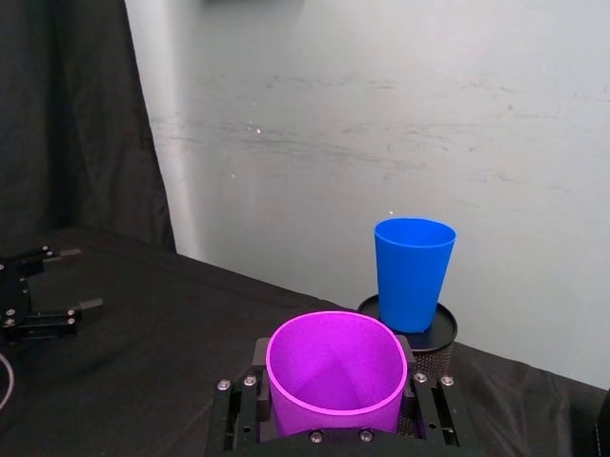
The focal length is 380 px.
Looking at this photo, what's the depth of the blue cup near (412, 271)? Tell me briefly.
The blue cup near (412, 271) has a depth from the camera of 11.0 inches.
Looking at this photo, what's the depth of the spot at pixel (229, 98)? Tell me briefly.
The spot at pixel (229, 98) has a depth from the camera of 33.7 inches.
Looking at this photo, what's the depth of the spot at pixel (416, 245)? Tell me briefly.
The spot at pixel (416, 245) has a depth from the camera of 13.0 inches.
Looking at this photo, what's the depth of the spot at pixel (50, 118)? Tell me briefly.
The spot at pixel (50, 118) has a depth from the camera of 29.6 inches.
